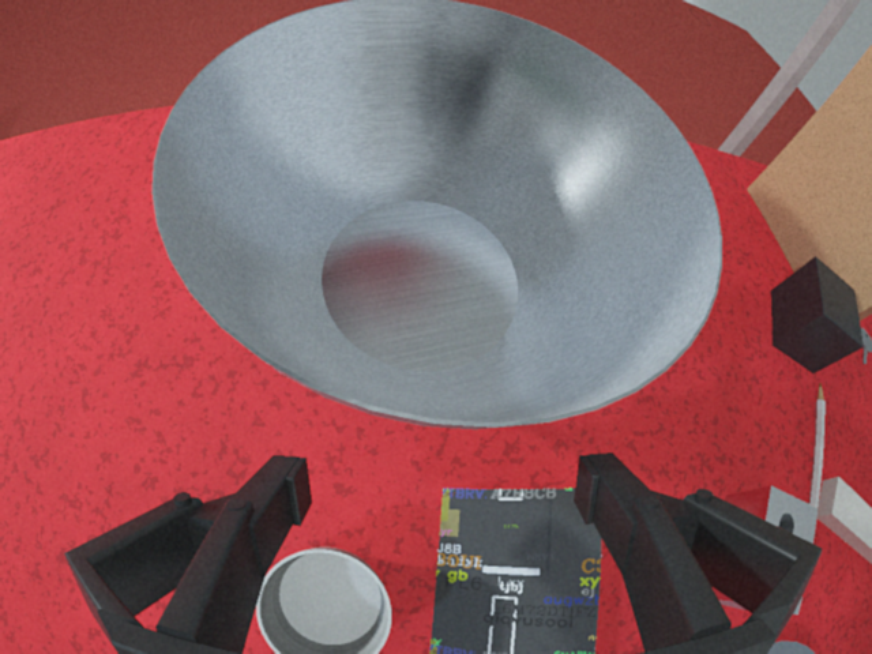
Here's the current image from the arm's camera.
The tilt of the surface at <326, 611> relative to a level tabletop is 0 deg.
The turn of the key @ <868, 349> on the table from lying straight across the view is 49 deg.
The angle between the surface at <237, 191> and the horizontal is 64 deg.
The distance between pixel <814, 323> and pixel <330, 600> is 32 centimeters.
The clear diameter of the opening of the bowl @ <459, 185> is 20 centimeters.
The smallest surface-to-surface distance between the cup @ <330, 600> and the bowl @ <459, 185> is 6 centimeters.
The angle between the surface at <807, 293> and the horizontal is 90 deg.
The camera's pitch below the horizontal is 63 deg.
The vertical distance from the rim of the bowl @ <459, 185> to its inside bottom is 10 centimeters.
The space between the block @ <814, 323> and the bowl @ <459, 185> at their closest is 16 centimeters.
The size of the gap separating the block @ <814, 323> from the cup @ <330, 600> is 30 centimeters.
